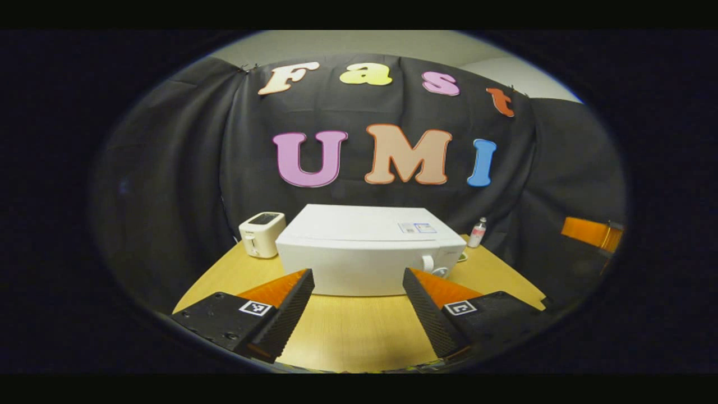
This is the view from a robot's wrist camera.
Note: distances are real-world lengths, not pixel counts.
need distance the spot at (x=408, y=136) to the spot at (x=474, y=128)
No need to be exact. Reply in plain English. About 13 inches apart.
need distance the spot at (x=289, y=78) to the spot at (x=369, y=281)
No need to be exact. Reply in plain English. About 37 inches apart.
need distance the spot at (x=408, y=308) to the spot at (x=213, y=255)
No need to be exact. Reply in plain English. About 33 inches apart.
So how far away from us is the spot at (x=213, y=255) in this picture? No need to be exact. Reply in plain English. Estimated at 24 inches.
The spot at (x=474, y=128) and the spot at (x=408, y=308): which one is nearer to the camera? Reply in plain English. The spot at (x=408, y=308) is nearer.
